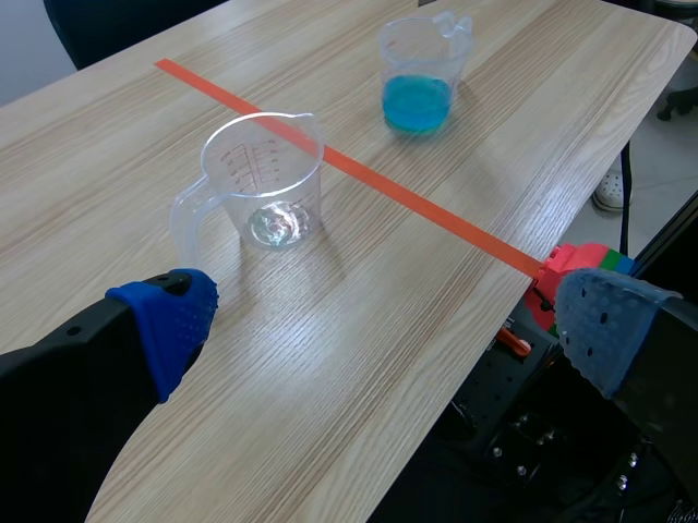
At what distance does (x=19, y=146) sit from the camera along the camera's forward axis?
1.517 feet

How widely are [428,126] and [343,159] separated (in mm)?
102

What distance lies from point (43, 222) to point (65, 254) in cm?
5.2

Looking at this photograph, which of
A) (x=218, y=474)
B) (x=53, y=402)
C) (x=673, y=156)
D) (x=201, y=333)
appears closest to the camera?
(x=53, y=402)

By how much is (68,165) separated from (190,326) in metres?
0.45

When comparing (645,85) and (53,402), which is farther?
(645,85)

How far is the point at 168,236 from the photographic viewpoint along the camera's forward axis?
387mm

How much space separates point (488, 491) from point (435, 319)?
0.785 feet

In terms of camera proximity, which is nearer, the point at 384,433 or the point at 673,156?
the point at 384,433

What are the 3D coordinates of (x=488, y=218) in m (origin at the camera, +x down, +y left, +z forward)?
(-0.048, -0.126, 0.397)

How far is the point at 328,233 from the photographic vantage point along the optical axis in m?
0.39

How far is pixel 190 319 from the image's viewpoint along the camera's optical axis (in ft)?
0.34

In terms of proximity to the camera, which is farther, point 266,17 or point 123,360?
point 266,17

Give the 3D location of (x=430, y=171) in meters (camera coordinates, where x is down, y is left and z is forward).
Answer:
(-0.100, -0.079, 0.434)

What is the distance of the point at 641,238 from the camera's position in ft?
4.47

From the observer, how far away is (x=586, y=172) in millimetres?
432

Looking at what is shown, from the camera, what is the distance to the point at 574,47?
573mm

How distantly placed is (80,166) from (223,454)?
0.35 meters

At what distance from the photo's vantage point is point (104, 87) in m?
0.53

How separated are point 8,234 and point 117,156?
127 millimetres

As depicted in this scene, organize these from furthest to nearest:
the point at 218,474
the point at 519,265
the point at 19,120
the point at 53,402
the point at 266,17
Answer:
the point at 266,17, the point at 19,120, the point at 519,265, the point at 218,474, the point at 53,402

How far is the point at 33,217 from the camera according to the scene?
40.3 centimetres

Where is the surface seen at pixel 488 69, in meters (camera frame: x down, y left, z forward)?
(-0.257, -0.173, 0.543)
